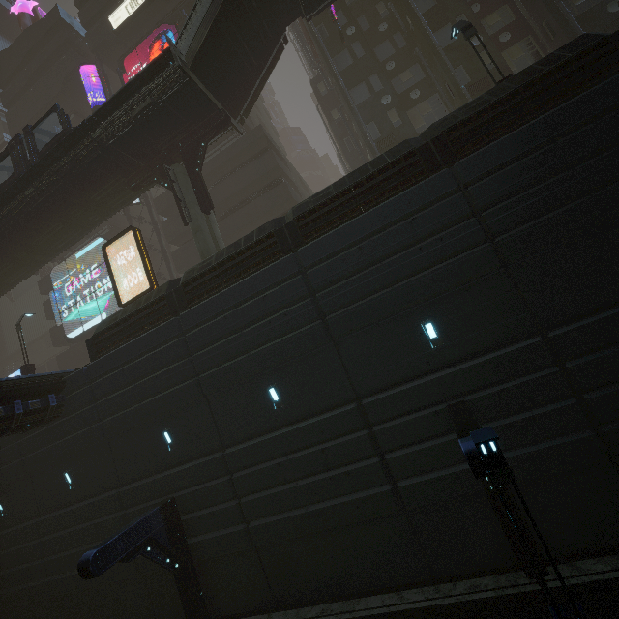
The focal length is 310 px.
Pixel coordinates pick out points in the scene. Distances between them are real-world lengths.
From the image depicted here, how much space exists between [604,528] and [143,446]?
16477mm

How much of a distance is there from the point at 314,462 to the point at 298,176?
28.3 meters

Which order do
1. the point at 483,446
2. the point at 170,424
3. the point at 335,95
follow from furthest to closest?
1. the point at 335,95
2. the point at 170,424
3. the point at 483,446

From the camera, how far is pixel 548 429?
887cm

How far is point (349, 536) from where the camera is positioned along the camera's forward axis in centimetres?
1076

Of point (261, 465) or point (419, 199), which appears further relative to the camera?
point (261, 465)

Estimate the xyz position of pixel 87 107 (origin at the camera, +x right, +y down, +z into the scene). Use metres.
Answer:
(-25.91, -23.54, 36.12)

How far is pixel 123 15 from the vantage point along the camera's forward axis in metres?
30.3

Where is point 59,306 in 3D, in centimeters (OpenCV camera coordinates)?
(-2529, -34, 3131)

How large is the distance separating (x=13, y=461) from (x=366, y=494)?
19.2 metres

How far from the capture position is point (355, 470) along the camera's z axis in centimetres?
1059

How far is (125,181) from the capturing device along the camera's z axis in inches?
781

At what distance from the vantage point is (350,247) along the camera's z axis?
36.9 ft

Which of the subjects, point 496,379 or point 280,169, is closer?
point 496,379

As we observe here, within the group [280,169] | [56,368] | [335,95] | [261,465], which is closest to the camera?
[261,465]

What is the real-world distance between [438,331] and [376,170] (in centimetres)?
616

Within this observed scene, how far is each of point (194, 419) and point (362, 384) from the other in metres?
7.34

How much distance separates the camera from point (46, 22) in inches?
1368

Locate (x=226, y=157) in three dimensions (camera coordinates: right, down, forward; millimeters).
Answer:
(-6913, -12735, 25875)

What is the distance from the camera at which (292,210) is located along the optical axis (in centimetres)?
1285

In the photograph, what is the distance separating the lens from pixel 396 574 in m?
10.2

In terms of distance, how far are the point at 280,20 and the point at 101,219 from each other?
688 inches
